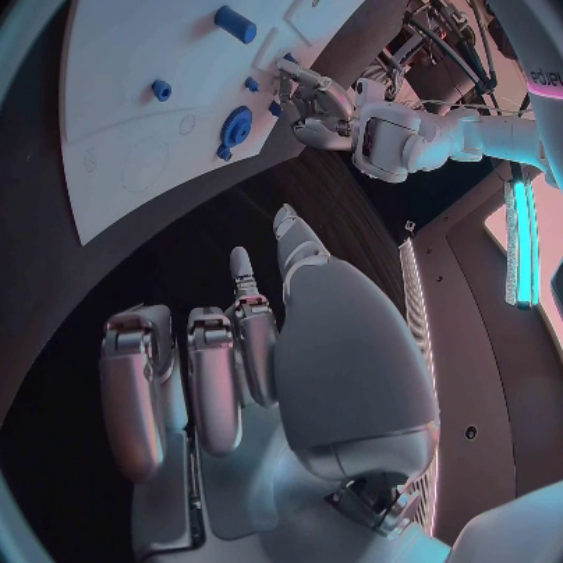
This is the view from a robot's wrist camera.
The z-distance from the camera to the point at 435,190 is 7.0 ft.
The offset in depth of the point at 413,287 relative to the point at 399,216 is -2.0 ft.
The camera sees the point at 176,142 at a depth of 0.6 ft.
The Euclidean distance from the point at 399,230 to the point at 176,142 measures 10.2 ft.
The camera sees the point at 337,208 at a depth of 5.4 ft.
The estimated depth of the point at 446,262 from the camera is 5.3 ft.
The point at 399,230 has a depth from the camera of 8.3 ft.
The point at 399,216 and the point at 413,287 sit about 3.6 ft from each other.
